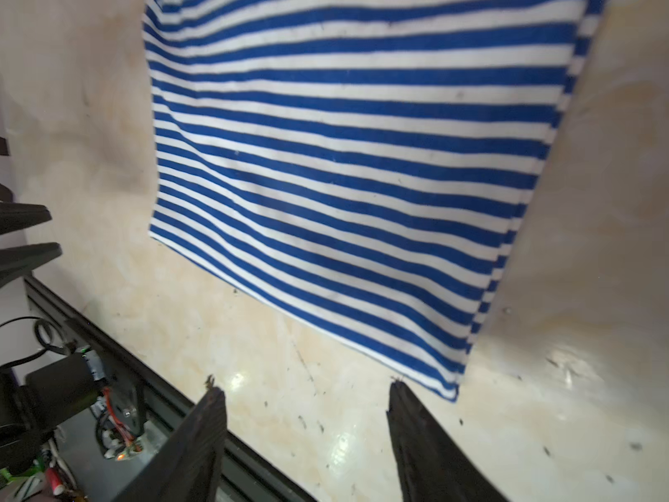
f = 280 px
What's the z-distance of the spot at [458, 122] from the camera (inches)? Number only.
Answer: 4.2
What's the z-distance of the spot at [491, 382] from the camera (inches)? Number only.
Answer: 4.9
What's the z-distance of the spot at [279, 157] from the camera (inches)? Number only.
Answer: 5.7
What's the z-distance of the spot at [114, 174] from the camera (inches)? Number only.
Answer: 9.4
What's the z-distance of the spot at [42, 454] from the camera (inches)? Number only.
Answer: 22.1
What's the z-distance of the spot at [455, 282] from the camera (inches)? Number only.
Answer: 4.8
